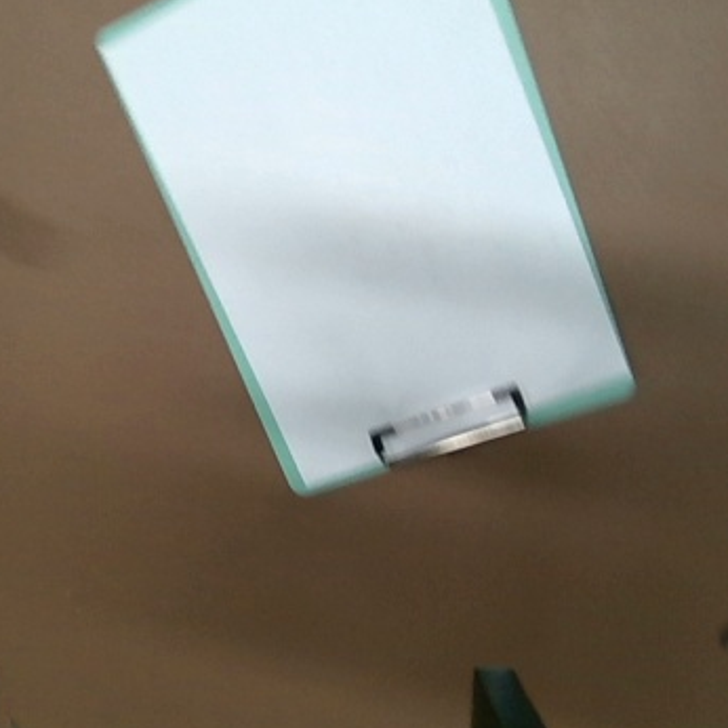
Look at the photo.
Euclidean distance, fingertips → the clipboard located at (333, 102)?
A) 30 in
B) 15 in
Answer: B)
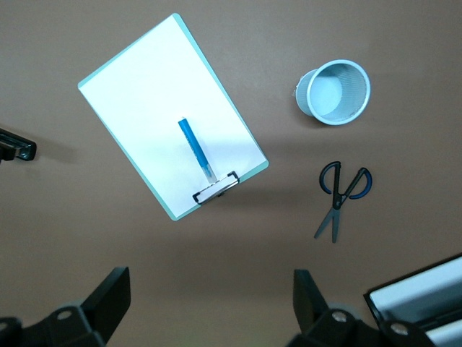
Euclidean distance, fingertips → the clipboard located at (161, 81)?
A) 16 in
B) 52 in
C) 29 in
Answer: A)
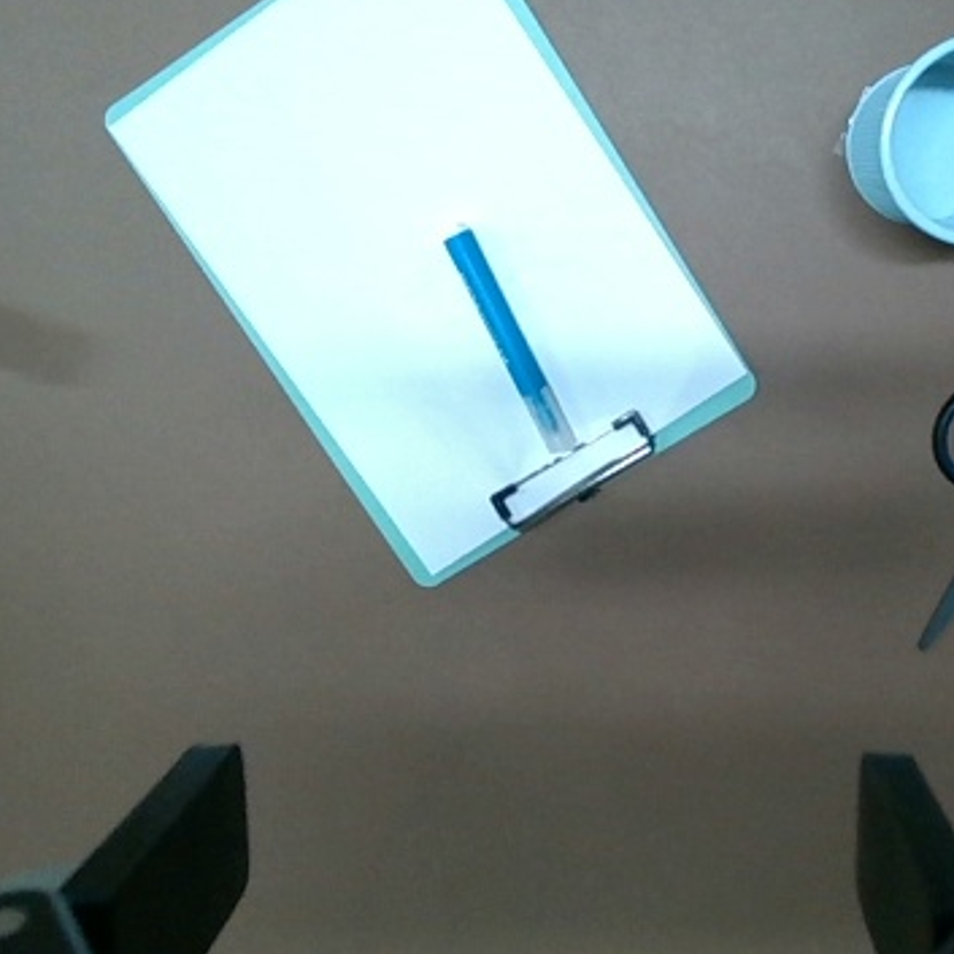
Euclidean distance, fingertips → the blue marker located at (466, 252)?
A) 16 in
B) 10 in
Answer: A)
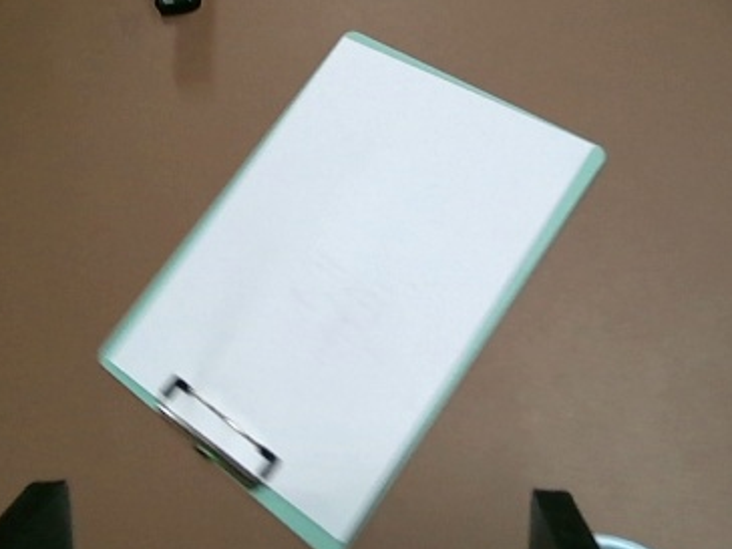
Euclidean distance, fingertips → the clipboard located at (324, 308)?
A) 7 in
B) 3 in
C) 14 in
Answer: C)
